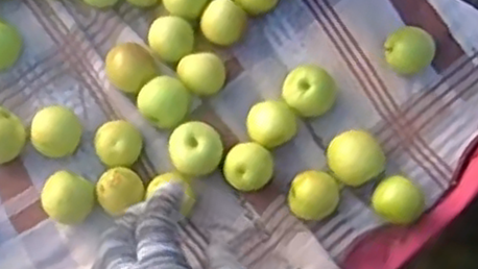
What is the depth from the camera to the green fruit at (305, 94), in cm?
48.9
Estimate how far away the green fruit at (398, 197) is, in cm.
47.4
